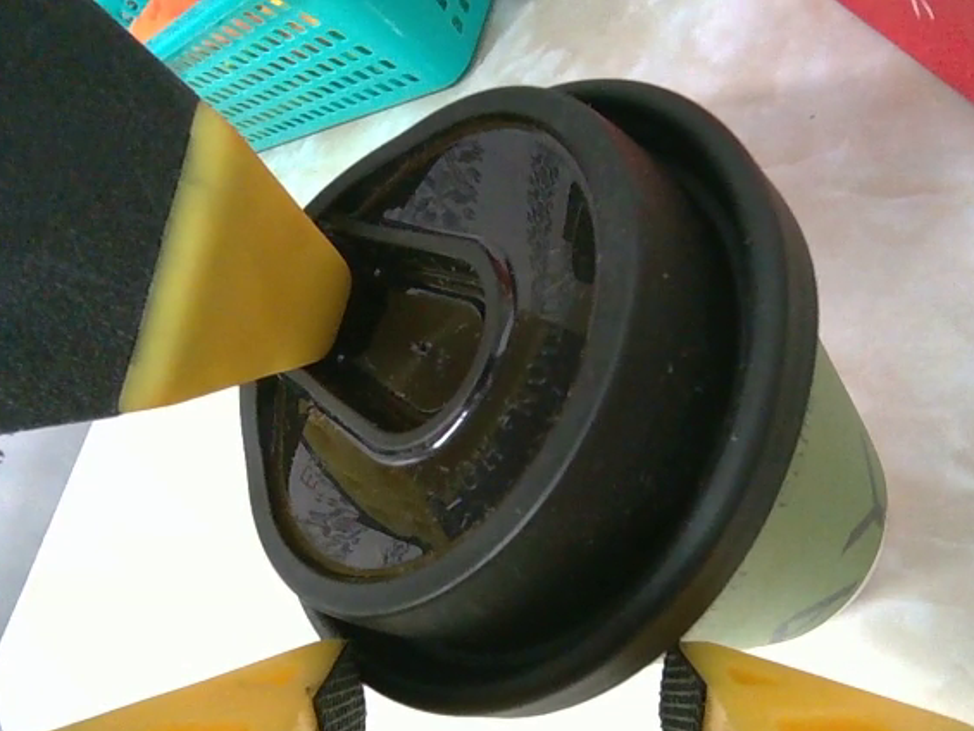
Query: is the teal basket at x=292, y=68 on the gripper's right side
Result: No.
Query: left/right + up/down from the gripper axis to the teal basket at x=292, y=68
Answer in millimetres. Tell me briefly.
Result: Shift 107 mm to the left and 84 mm up.
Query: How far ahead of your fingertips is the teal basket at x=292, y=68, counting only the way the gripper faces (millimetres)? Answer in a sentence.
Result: The along-axis distance from the fingertips to the teal basket at x=292, y=68 works out to 301 mm.
